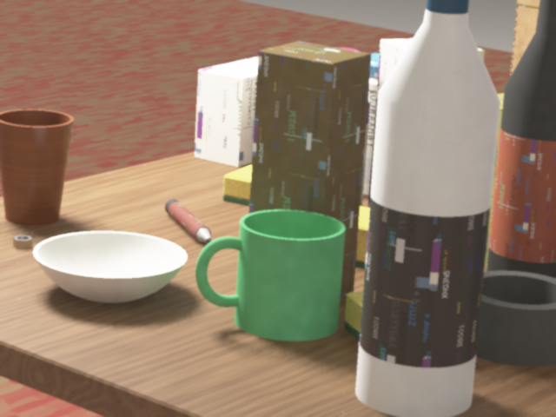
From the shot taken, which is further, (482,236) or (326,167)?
(326,167)

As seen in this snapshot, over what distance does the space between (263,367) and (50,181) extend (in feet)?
1.34

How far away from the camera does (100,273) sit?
1567 millimetres

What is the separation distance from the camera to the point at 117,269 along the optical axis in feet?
5.16

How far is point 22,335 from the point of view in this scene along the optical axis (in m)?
1.42

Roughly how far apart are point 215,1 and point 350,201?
6.14m

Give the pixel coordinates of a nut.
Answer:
(23, 241)

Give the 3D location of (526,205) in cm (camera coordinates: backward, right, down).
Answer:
(-154.5, 21.7, -0.3)

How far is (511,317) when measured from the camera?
55.45 inches

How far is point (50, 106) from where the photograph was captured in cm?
548.0

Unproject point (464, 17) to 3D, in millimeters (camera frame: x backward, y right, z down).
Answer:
(-1252, 132, -135)

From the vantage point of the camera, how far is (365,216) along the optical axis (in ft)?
5.46

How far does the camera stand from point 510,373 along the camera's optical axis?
1.40m

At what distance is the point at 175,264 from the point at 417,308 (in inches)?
12.92

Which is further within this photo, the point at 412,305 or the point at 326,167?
the point at 326,167

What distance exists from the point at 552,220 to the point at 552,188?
2.9 centimetres

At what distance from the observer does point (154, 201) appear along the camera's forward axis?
5.960ft

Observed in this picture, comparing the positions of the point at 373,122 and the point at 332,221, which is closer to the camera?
the point at 332,221
